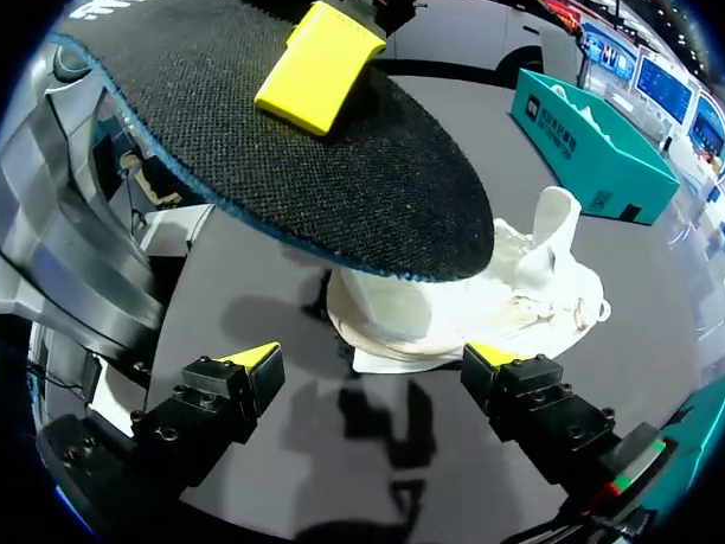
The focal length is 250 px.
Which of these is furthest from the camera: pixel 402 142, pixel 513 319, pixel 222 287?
pixel 222 287

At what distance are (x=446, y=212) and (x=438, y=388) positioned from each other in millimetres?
188

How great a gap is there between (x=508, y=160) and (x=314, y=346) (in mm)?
437

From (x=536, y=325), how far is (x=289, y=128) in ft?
0.651

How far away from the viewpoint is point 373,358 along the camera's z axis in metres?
0.210

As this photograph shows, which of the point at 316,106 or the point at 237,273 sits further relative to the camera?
the point at 237,273

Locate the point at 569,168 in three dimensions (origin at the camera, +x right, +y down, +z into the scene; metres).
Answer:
(0.357, -0.173, 0.297)

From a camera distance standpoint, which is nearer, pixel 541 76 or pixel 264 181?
pixel 264 181

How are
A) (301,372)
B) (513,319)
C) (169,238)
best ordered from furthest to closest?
(169,238), (301,372), (513,319)

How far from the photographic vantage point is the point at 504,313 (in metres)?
0.138

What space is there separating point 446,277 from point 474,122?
547 millimetres

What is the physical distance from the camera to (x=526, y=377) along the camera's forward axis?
0.063 meters

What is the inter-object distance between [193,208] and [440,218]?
35.49 inches

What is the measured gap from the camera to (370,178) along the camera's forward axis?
0.208 ft

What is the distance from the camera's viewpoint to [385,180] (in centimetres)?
6.6

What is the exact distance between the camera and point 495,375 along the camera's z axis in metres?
0.076

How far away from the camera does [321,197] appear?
0.174ft

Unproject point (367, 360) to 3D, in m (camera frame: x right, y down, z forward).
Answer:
(0.004, 0.078, 0.212)

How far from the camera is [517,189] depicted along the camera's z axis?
0.330 m

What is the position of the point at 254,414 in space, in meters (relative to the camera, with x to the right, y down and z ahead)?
(-0.041, 0.054, 0.078)

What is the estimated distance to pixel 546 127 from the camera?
0.335 m

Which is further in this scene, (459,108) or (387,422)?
(459,108)

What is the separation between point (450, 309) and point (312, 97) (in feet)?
0.472
